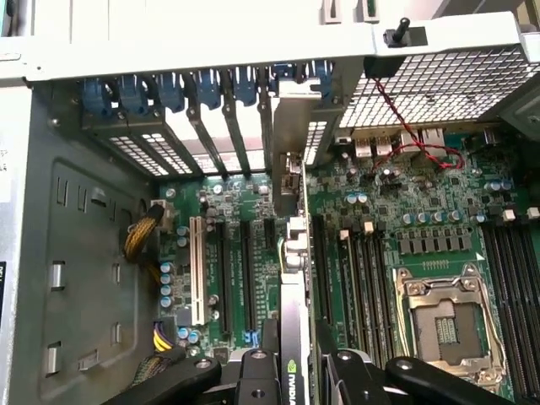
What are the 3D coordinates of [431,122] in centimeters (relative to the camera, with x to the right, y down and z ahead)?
(13.0, -6.7, 26.3)

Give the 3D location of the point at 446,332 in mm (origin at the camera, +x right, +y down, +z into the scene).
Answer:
(143, 102, 264)

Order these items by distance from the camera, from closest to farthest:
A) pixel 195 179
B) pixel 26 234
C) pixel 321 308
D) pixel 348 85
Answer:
pixel 26 234 < pixel 348 85 < pixel 321 308 < pixel 195 179

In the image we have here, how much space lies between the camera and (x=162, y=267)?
0.272m

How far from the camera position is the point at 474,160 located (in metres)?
0.294

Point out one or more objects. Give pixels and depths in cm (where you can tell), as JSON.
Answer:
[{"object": "open CPU socket", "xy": [446, 321], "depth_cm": 26.6}, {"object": "gpu", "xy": [292, 253]}]

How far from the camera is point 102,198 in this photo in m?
0.212

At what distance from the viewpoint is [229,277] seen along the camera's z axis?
277 mm

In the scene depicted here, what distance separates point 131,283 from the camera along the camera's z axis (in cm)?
24.3

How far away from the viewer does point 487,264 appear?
0.905 feet

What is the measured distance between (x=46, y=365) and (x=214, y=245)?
14.9 centimetres

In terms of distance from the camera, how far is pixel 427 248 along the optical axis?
273 mm

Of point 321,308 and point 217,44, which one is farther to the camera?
point 321,308

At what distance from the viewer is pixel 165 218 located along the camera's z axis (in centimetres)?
26.5

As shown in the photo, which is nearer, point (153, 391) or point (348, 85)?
point (153, 391)

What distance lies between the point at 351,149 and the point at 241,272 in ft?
0.466

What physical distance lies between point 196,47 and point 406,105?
0.506ft

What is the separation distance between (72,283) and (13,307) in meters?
0.039
